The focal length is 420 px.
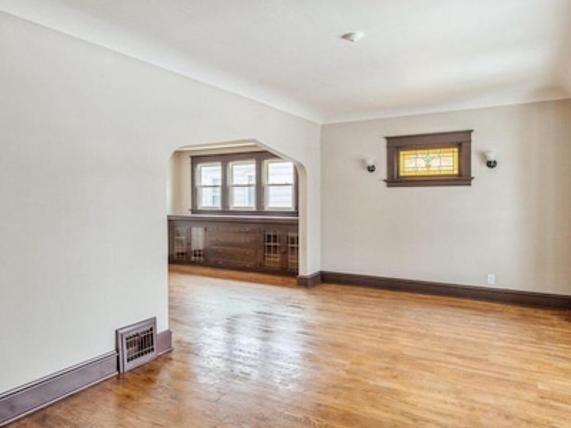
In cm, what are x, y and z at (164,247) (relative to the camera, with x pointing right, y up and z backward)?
(-105, -29, -362)

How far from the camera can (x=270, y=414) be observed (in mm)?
2665

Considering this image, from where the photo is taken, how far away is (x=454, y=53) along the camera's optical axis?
3.67 metres

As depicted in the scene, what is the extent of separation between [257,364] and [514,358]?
2.11 meters

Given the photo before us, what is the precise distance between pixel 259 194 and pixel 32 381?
569 cm

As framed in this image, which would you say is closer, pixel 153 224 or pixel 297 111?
pixel 153 224

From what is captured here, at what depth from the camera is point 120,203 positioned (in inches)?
125

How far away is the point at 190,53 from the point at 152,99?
19.8 inches

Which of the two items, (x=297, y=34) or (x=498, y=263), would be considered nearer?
(x=297, y=34)

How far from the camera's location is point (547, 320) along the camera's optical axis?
4.75 meters

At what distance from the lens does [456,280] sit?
225 inches

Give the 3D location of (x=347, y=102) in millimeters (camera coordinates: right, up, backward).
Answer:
(785, 1452, -5448)

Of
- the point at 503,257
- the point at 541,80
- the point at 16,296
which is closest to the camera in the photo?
the point at 16,296

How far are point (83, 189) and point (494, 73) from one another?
4.00 metres

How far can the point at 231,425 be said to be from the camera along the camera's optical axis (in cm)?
252

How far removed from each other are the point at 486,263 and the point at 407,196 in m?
1.28

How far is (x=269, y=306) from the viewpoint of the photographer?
207 inches

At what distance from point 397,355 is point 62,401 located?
2570mm

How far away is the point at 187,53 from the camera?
11.3 feet

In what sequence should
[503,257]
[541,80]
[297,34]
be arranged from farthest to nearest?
[503,257] → [541,80] → [297,34]

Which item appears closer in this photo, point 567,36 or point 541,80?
point 567,36

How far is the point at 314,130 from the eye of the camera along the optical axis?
6.37 meters

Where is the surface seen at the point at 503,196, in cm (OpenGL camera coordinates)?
(267, 23, -540)
